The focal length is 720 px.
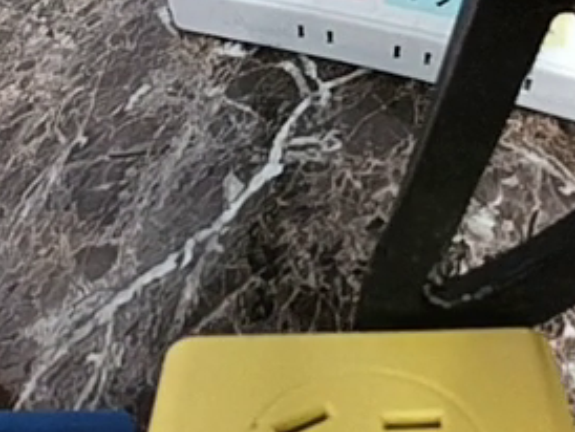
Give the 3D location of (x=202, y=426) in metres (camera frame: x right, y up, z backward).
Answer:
(-0.011, -0.027, -0.091)

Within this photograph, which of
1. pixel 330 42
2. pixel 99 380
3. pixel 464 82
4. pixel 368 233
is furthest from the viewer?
pixel 330 42

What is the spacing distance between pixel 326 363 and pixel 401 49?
0.692ft

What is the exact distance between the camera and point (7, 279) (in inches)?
10.57

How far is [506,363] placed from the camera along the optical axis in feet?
0.32

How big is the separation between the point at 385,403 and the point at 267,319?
0.16m

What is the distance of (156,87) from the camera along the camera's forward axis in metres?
0.31

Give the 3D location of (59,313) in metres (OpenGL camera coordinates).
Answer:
(-0.085, -0.035, -0.258)

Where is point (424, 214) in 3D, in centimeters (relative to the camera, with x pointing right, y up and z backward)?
(2.0, 0.0, -10.2)

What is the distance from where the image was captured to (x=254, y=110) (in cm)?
30.0

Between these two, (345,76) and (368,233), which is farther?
(345,76)

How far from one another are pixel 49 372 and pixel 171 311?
5.0 centimetres

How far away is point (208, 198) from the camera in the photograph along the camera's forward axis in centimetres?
27.9

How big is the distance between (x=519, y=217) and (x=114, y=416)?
16.3 centimetres

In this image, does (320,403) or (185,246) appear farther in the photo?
(185,246)

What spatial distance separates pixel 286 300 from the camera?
253 millimetres

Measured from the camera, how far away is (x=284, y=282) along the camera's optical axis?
0.26m

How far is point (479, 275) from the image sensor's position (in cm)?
11.1

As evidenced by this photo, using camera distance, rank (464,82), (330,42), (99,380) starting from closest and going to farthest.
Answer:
(464,82), (99,380), (330,42)

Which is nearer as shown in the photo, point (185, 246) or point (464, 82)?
point (464, 82)

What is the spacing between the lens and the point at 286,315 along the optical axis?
9.83 inches

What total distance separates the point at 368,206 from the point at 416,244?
0.17 meters
